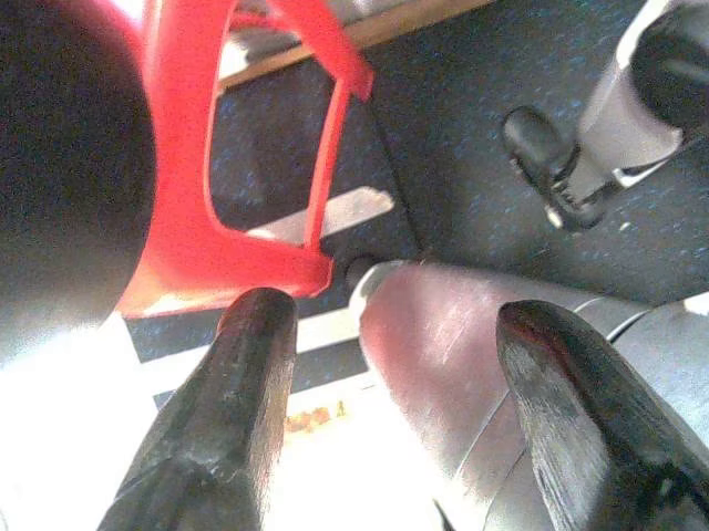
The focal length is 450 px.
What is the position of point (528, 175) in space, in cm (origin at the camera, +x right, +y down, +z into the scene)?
(21.0, -11.5, 53.5)

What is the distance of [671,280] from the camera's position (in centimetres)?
62.7

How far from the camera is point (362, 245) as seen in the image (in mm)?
638

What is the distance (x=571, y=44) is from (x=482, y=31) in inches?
4.71

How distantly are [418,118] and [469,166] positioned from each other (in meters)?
0.10

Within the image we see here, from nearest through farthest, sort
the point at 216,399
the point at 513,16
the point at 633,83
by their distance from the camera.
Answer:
the point at 216,399 < the point at 633,83 < the point at 513,16

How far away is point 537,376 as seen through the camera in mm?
80

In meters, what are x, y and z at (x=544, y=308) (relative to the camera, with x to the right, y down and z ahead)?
(0.037, 0.007, 0.087)

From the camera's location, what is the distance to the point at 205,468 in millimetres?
55

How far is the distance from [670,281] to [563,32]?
1.245 ft

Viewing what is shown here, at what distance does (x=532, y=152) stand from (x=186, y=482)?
0.55m

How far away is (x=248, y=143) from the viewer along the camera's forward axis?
61.5 centimetres

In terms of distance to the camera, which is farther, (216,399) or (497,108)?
(497,108)

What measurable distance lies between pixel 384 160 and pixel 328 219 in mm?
114

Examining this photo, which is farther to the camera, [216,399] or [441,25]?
[441,25]

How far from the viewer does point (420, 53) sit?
0.60 metres

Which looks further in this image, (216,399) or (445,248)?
(445,248)

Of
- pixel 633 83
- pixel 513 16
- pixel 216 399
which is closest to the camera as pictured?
pixel 216 399

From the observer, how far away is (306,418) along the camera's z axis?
0.71m

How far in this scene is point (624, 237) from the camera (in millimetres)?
622

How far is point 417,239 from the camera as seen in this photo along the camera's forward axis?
636mm

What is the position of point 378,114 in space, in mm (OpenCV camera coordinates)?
(31, -217, 617)
